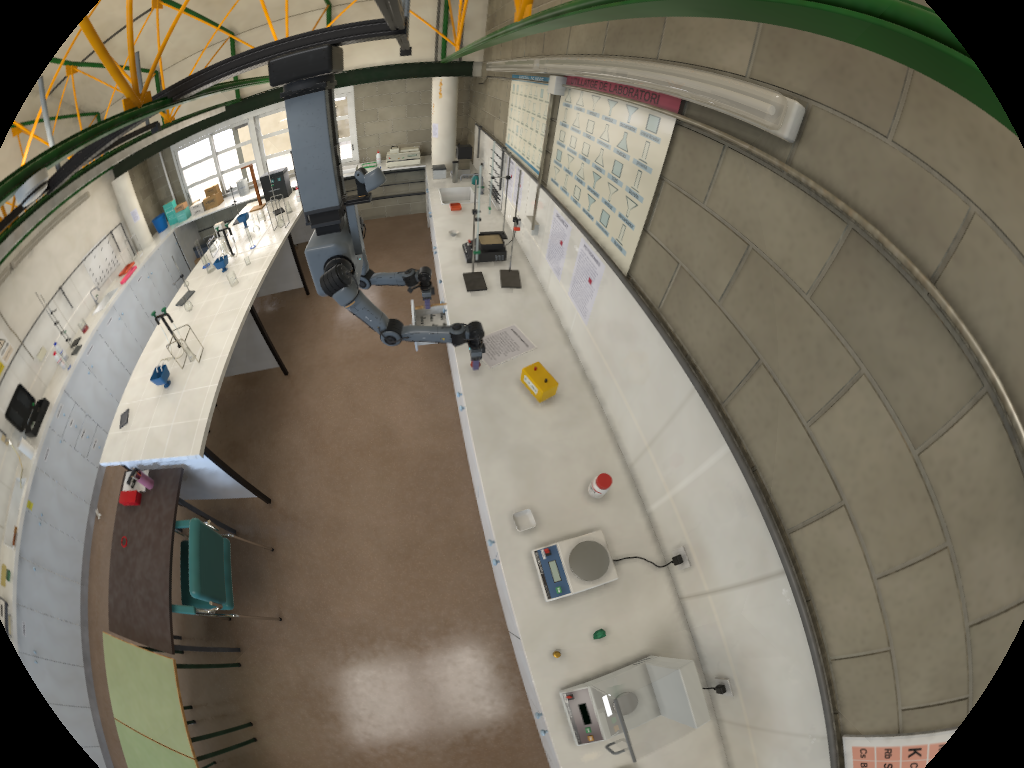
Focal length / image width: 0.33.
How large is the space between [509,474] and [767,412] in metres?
0.96

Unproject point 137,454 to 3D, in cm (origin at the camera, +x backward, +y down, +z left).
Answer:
(-109.3, 41.9, 222.8)

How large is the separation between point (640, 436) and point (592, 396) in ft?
1.27

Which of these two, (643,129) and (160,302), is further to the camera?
(160,302)

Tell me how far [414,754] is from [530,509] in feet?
6.01

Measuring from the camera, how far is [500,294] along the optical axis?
2.02 meters

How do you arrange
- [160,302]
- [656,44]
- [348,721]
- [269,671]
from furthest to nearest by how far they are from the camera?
[160,302] → [269,671] → [348,721] → [656,44]

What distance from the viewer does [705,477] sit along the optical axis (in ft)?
2.98

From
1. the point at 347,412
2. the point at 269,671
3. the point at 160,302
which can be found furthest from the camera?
the point at 160,302

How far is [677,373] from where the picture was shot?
1003mm

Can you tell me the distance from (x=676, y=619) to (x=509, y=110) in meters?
3.33

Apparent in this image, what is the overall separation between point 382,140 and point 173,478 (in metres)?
4.72

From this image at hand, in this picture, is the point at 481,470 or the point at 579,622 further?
the point at 481,470

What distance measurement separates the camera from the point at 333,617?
1.57 meters

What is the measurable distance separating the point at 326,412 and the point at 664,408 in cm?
248.7

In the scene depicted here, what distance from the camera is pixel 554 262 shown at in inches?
72.96

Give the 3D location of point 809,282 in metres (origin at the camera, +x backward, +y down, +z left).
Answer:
(-0.500, -0.214, -0.628)

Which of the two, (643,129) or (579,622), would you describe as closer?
(643,129)

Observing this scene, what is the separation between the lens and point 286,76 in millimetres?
579

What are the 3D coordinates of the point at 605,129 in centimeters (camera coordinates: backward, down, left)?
(-106.0, -102.1, -37.5)

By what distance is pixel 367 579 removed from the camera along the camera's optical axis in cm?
177.4

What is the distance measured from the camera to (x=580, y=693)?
765 mm

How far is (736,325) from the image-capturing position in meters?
0.74
